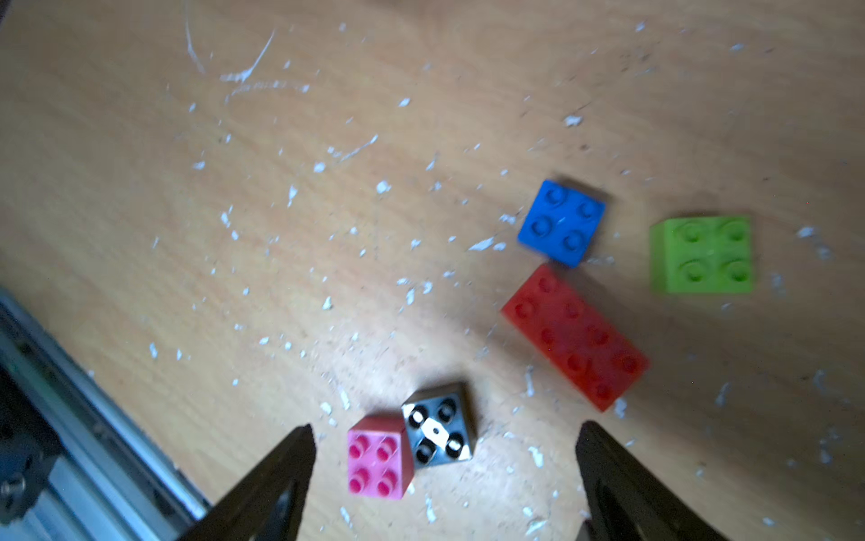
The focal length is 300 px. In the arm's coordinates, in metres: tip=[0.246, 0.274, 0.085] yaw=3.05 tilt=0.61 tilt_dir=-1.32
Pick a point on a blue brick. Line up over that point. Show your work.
Blue brick: pixel (563, 218)
Where the gripper would land: (470, 380)
Gap right in the image ~ 0.048 m
Gap up in the image ~ 0.079 m
Image right, in the arm's axes = (cos(yaw), sin(yaw)) = (cos(3.05), sin(3.05)) = (-0.996, 0.091)
Image up, in the arm's axes = (-sin(yaw), cos(yaw)) = (-0.091, -0.996)
Move = gap right * image right + gap up * image up = 0.048 * (-0.996, 0.091) + 0.079 * (-0.091, -0.996) = (-0.055, -0.074) m
New position = tip + move = (0.246, 0.274) + (-0.055, -0.074) = (0.191, 0.200) m
Length of the move = sqrt((-0.055)**2 + (-0.074)**2) = 0.092 m
Already lined up (within 0.02 m)? 0.092 >= 0.02, so no
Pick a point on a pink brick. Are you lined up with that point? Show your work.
Pink brick: pixel (380, 451)
Where the gripper would land: (470, 380)
Gap right in the image ~ -0.046 m
Gap up in the image ~ -0.033 m
Image right, in the arm's axes = (cos(yaw), sin(yaw)) = (cos(3.05), sin(3.05)) = (-0.996, 0.091)
Image up, in the arm's axes = (-sin(yaw), cos(yaw)) = (-0.091, -0.996)
Move = gap right * image right + gap up * image up = -0.046 * (-0.996, 0.091) + (-0.033) * (-0.091, -0.996) = (0.049, 0.029) m
New position = tip + move = (0.246, 0.274) + (0.049, 0.029) = (0.295, 0.303) m
Length of the move = sqrt(0.049**2 + 0.029**2) = 0.057 m
Lined up (within 0.02 m)? 0.057 >= 0.02, so no
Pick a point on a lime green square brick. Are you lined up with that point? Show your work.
Lime green square brick: pixel (701, 249)
Where the gripper would land: (470, 380)
Gap right in the image ~ 0.105 m
Gap up in the image ~ 0.063 m
Image right, in the arm's axes = (cos(yaw), sin(yaw)) = (cos(3.05), sin(3.05)) = (-0.996, 0.091)
Image up, in the arm's axes = (-sin(yaw), cos(yaw)) = (-0.091, -0.996)
Move = gap right * image right + gap up * image up = 0.105 * (-0.996, 0.091) + 0.063 * (-0.091, -0.996) = (-0.110, -0.053) m
New position = tip + move = (0.246, 0.274) + (-0.110, -0.053) = (0.136, 0.221) m
Length of the move = sqrt((-0.110)**2 + (-0.053)**2) = 0.122 m
Lined up (within 0.02 m)? 0.122 >= 0.02, so no
